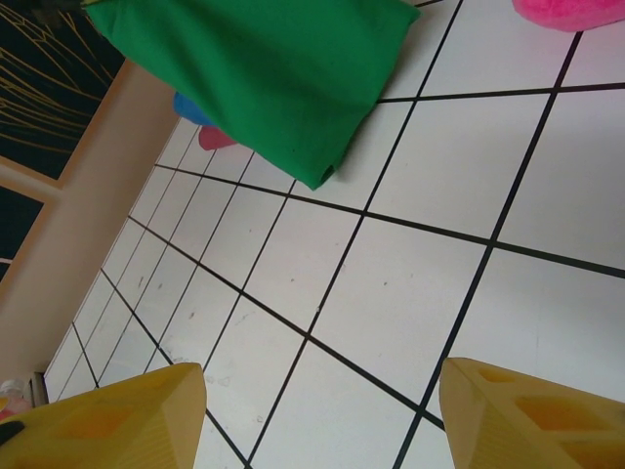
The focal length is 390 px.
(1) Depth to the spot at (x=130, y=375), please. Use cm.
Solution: 43.9
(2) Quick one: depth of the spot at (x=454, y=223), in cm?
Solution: 23.7
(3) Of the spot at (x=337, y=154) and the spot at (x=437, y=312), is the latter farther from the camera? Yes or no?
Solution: no
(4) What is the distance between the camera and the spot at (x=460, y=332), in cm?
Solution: 20.8
